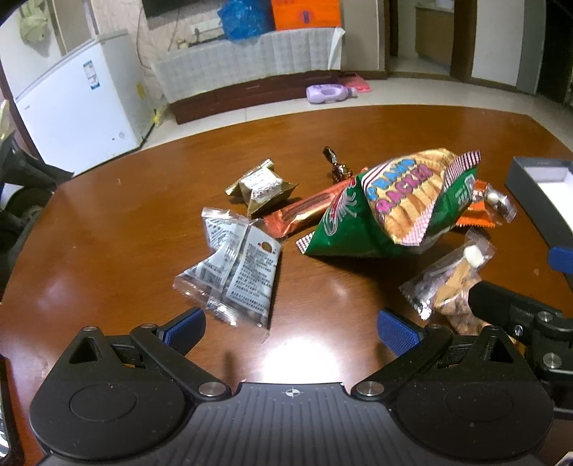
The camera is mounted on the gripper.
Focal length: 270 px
<question>How far does the spot seen at x=107, y=222 lie from the point of view of this shot?</question>
<answer>32.1 cm</answer>
<question>Compare the depth of the green bag seen at x=387, y=212 and the grey packet seen at x=238, y=265. Which is farther?</question>
<answer>the grey packet</answer>
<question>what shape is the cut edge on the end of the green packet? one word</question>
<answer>zigzag</answer>
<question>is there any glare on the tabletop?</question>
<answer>yes, bright reflection near the gripper</answer>
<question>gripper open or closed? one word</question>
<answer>open</answer>
